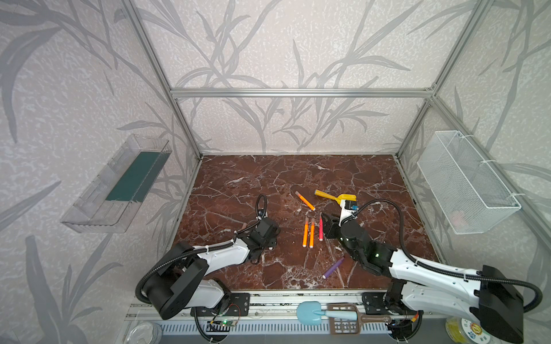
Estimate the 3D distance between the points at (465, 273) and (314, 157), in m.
0.860
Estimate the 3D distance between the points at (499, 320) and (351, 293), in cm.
45.0
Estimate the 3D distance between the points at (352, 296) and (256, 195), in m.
0.600
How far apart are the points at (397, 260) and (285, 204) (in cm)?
56.5
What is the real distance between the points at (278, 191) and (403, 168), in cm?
74.8
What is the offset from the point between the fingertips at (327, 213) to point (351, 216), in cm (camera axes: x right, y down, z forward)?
5.5, -1.6, -12.8
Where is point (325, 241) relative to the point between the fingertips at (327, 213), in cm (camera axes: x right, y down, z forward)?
0.9, 13.8, 10.3
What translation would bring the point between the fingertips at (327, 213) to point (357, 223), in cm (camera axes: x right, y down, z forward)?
5.2, -1.2, -19.5
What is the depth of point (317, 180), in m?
1.118
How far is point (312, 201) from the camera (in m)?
1.034
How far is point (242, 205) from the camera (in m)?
1.023
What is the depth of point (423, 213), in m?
1.048
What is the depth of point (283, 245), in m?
0.898
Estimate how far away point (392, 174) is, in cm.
115.1
